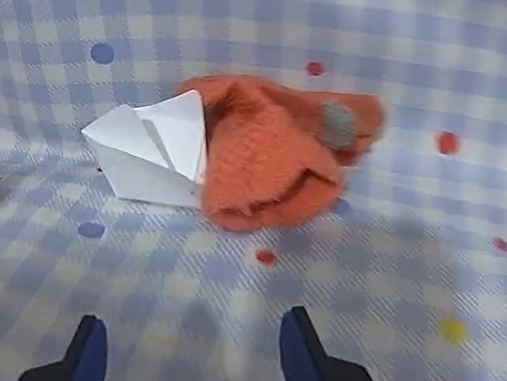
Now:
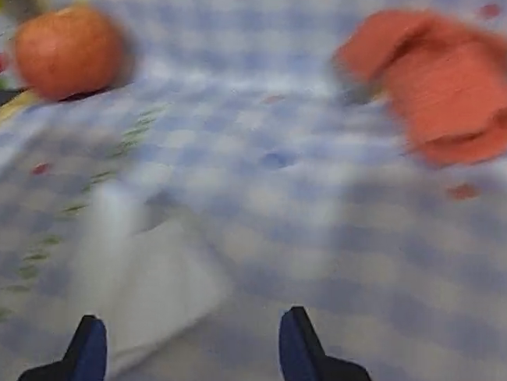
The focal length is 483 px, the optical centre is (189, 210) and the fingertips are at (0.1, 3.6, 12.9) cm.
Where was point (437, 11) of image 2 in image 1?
[257, 74]
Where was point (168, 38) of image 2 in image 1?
[10, 112]
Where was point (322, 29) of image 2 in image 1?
[144, 98]
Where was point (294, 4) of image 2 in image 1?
[117, 75]
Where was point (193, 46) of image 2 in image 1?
[31, 119]
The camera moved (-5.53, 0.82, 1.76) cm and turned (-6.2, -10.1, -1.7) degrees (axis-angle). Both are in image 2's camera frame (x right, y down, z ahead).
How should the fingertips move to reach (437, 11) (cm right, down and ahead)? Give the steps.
Same point in image 1: (257, 74)
Lens distortion: too large to triangulate
Estimated depth ≈ 24.5 cm
Right of the camera ≈ 15.0 cm
Down from the camera ≈ -12.0 cm
From the fingertips = (right, down, depth) - fingertips = (15.0, -12.0, 24.5) - (0.1, 3.6, 12.9) = (14.9, -15.6, 11.6) cm
Is that point where the fingertips would close? no
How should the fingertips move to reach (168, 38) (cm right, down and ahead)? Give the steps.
Same point in image 1: (10, 112)
Lens distortion: too large to triangulate
Estimated depth ≈ 33.3 cm
Right of the camera ≈ -1.5 cm
Down from the camera ≈ -12.4 cm
From the fingertips = (right, down, depth) - fingertips = (-1.5, -12.4, 33.3) - (0.1, 3.6, 12.9) = (-1.6, -16.0, 20.4) cm
Is that point where the fingertips would close? no
